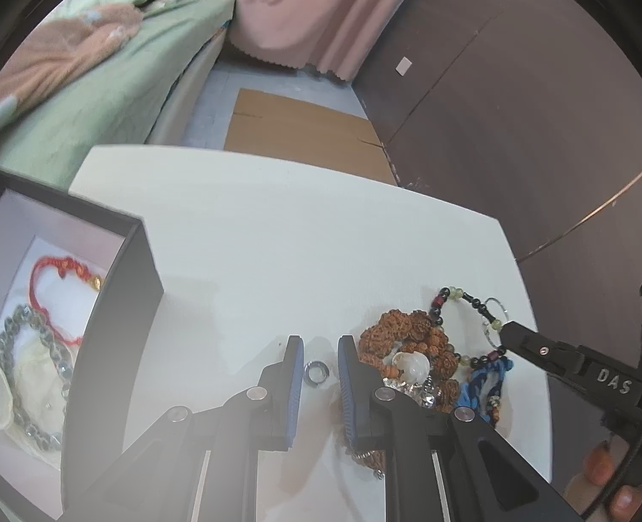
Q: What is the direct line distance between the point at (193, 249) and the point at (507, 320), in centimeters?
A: 27.6
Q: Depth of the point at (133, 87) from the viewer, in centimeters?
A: 19.1
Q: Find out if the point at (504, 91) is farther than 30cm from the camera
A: Yes
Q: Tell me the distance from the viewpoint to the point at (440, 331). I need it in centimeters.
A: 14.3
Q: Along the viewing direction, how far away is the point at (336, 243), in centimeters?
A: 16.7
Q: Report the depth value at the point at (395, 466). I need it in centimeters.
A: 4.6
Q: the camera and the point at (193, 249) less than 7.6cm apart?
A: No
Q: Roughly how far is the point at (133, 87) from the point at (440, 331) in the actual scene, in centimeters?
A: 38.0
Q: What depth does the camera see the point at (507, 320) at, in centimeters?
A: 21.0
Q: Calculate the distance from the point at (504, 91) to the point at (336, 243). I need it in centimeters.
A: 83.1
